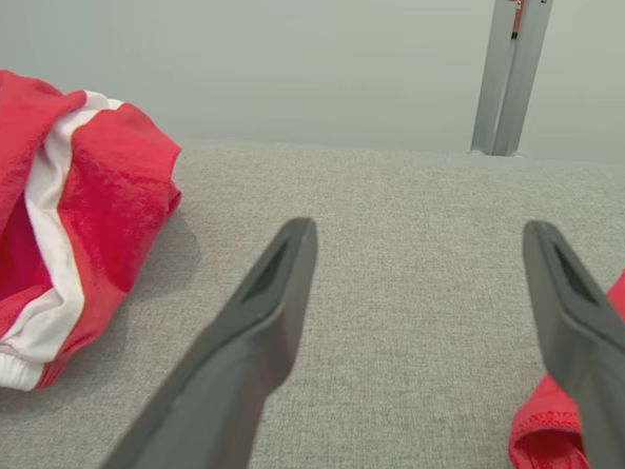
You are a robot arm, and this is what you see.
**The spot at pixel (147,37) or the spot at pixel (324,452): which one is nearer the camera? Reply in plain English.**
For the spot at pixel (147,37) versus the spot at pixel (324,452), closer to the camera is the spot at pixel (324,452).

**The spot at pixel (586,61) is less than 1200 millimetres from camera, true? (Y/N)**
Y.

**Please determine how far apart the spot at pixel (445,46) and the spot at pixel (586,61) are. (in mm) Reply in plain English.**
The spot at pixel (586,61) lies at a distance from the spot at pixel (445,46) of about 207 millimetres.

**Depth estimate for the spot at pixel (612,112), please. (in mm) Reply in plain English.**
The picture puts the spot at pixel (612,112) at a depth of 705 millimetres.

